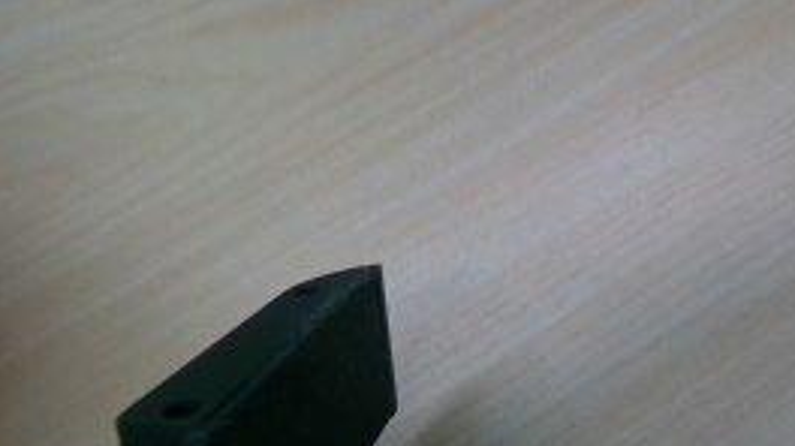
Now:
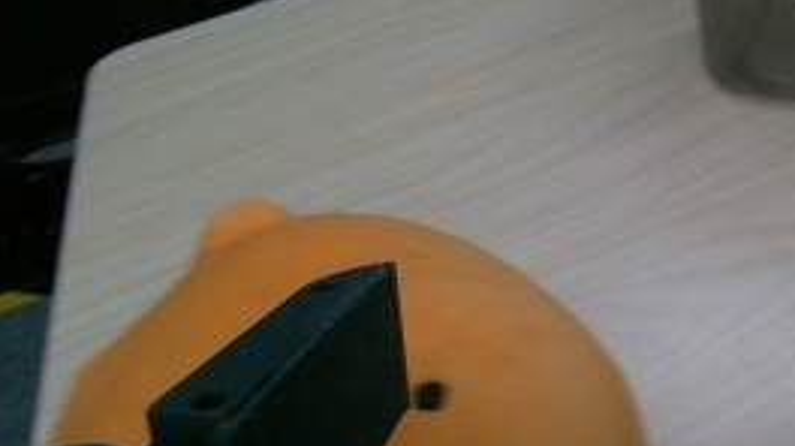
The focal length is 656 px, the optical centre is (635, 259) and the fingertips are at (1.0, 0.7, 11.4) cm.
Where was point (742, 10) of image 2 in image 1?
out of view
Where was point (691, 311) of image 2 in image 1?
[243, 73]
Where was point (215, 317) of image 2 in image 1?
out of view
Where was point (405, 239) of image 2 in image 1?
out of view
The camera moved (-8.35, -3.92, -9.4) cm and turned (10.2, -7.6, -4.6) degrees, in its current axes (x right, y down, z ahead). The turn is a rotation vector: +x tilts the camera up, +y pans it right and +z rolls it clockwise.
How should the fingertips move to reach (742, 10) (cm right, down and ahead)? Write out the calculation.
Match in image 1: out of view, so can't triangulate
Estimated depth ~ 30.5 cm
Right of the camera = (x - centre x) * depth / focal length = (742 - 635) * 30.5 / 656 = 5.0 cm
Down from the camera = (y - centre y) * depth / focal length = (10 - 259) * 30.5 / 656 = -11.6 cm
From the fingertips = (right, down, depth) - fingertips = (5.0, -11.6, 30.5) - (1.0, 0.7, 11.4) = (4.0, -12.3, 19.1) cm
Is that point where the fingertips would close? no
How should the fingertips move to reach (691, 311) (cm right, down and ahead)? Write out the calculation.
Match in image 1: (243, 73)
Lens distortion: small
With the camera's turn undone = (243, 73) rotated by (-10.2, 7.6, 4.6) degrees = (374, 178)
Parallax in x = 374 - 691 = -317 px
Pixels from centre = 374 - 635 = -261 px
Depth = (focal length * move right - pixels from centre * move ahead) / parallax = (656 * (-8.35) - (-261) * (-9.4)) / (-317) = (-5477.6 - 2453.4) / (-317) = -7931 / (-317) = 25.0 cm
Right of the camera = (x - centre x) * depth / focal length = (691 - 635) * 25.0 / 656 = 2.1 cm
Down from the camera = (y - centre y) * depth / focal length = (311 - 259) * 25.0 / 656 = 2.0 cm
From the fingertips = (right, down, depth) - fingertips = (2.1, 2.0, 25.0) - (1.0, 0.7, 11.4) = (1.1, 1.3, 13.6) cm
Is that point where the fingertips would close? no
